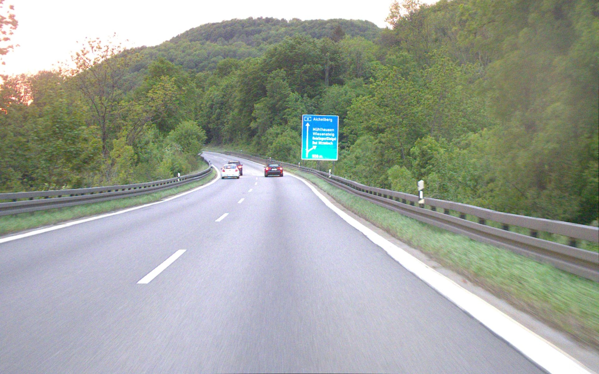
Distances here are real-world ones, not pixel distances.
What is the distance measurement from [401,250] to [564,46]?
16.6 meters

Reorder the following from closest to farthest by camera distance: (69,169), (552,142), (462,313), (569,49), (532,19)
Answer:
(462,313) < (552,142) < (569,49) < (532,19) < (69,169)

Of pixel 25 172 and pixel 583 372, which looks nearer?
pixel 583 372

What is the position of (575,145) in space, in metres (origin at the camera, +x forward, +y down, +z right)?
(31.64, -1.10, 8.23)

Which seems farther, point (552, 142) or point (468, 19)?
point (468, 19)

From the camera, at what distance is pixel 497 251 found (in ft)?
50.1

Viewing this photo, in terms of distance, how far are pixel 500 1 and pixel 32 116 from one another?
20952 millimetres

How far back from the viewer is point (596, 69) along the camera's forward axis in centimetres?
3061

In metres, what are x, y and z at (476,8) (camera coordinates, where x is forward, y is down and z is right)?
(44.30, -7.21, 7.40)

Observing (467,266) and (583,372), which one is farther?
(467,266)

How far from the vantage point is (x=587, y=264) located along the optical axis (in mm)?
12073

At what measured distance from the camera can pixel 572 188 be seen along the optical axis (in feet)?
104

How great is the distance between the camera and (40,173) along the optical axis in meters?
47.2

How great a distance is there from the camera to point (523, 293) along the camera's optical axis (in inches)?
491

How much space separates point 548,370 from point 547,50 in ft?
89.0

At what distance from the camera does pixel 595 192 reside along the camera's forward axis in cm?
3075

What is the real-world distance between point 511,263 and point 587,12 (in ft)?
64.8

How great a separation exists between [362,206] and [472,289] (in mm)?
25591

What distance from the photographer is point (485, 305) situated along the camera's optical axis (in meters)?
12.1

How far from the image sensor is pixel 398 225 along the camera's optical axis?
2610 centimetres

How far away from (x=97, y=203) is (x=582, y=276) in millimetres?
27767

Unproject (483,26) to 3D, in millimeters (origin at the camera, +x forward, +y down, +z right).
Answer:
(44573, -6520, 7750)

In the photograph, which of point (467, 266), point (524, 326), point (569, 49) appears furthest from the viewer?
point (569, 49)
